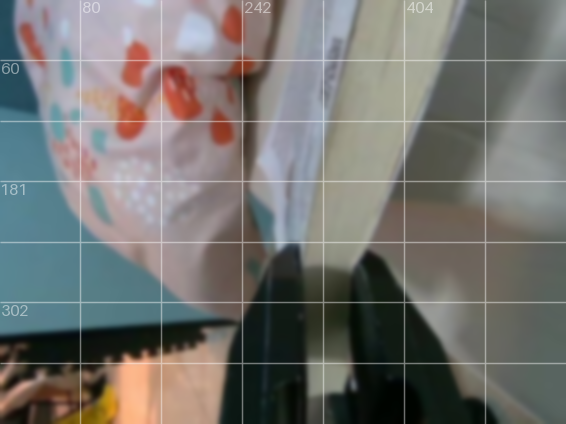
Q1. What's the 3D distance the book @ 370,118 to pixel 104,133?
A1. 29.0 cm

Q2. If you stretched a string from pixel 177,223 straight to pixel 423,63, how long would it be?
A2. 28.2 cm

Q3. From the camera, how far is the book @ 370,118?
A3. 7.3 cm

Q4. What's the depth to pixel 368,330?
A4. 7.7 cm

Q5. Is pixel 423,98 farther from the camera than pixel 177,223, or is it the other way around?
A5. pixel 177,223

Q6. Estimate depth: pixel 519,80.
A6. 14.3 cm

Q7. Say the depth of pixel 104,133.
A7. 31.5 cm

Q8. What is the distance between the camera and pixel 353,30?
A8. 6.6 cm

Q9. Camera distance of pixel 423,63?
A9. 6.9 cm

